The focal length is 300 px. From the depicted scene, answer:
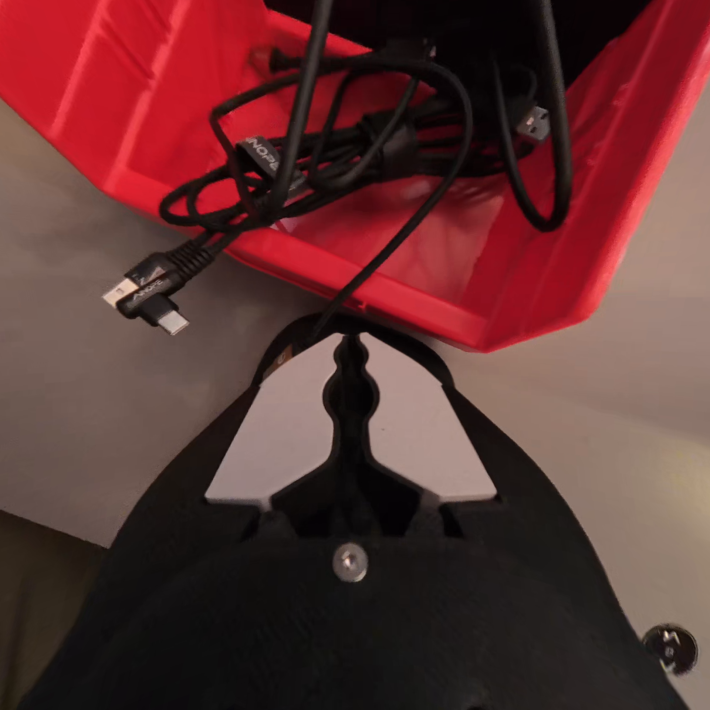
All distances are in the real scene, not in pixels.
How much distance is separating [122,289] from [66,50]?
89 millimetres

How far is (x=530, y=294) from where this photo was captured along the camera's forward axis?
0.119m

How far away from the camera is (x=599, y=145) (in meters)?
0.112

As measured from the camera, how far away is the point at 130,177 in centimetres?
14.5

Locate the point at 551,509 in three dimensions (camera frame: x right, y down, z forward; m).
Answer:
(0.041, 0.032, 0.062)

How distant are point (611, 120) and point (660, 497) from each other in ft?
0.722

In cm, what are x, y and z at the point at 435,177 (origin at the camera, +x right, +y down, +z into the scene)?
(5.1, -11.3, 18.9)

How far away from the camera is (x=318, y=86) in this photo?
0.191 meters

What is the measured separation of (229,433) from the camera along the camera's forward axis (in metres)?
0.079

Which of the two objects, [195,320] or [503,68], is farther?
[195,320]

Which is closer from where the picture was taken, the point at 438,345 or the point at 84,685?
the point at 84,685

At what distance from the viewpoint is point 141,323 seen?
200mm

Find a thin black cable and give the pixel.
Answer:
(388, 246)

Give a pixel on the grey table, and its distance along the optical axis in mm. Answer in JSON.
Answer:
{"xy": [77, 384], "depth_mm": 202}

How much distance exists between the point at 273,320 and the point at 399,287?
0.310 ft

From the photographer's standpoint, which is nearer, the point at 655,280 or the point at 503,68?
the point at 503,68

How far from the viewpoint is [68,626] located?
0.802ft

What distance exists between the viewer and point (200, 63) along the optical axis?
160 millimetres

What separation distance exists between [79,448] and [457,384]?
258mm
